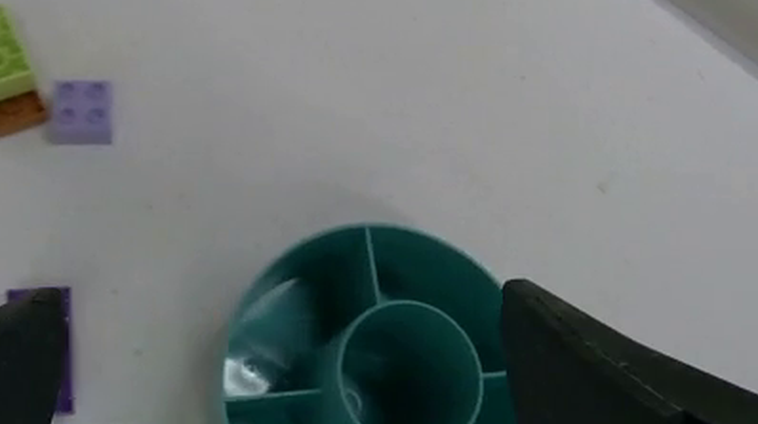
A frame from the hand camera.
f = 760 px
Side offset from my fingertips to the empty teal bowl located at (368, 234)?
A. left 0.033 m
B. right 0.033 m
B. right 0.033 m
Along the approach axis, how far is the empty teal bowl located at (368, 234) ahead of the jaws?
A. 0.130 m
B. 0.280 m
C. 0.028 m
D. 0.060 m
A. 0.130 m
